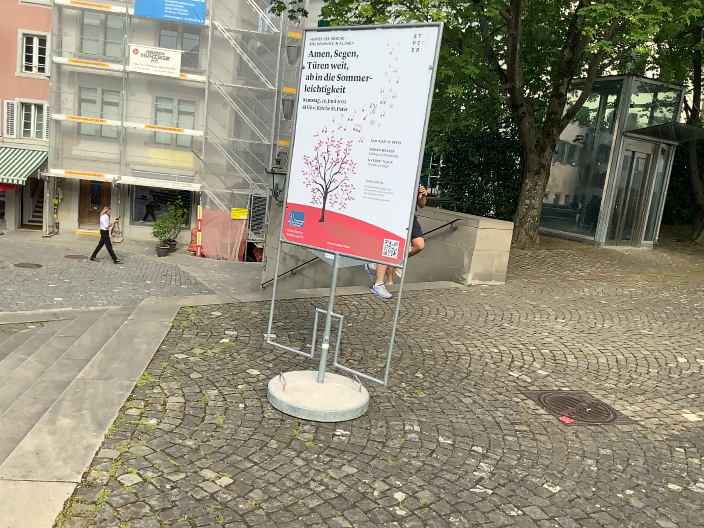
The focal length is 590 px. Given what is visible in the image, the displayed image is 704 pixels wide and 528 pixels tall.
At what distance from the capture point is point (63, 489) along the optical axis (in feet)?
7.66

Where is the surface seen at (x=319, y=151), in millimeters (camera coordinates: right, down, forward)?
(-168, -695, 3611)

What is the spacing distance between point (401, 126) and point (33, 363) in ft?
9.51

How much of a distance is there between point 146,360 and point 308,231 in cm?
130

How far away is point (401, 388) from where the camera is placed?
391cm

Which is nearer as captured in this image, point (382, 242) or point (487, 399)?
point (382, 242)

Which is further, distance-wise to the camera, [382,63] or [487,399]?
[487,399]

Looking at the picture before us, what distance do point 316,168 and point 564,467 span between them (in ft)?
7.21

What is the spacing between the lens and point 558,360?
482cm

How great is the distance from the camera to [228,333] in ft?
14.8

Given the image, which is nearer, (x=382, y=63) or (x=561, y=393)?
(x=382, y=63)

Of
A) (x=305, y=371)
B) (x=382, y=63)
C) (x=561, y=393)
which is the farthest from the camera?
(x=561, y=393)

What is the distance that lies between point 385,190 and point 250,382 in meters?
1.46

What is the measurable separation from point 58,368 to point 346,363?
1.91 m

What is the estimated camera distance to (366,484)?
2.66 meters

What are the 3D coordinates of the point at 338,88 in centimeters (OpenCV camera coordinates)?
(-5, -105, 350)

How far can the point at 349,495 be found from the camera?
2.55 m

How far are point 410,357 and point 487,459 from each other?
1519 mm

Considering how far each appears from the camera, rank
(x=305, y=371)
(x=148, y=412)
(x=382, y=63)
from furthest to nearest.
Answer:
1. (x=305, y=371)
2. (x=382, y=63)
3. (x=148, y=412)

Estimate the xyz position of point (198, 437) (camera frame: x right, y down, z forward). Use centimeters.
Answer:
(-73, 86, 290)

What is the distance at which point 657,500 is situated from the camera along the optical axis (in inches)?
112

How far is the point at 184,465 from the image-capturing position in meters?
2.64

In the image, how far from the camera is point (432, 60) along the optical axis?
3.18 m
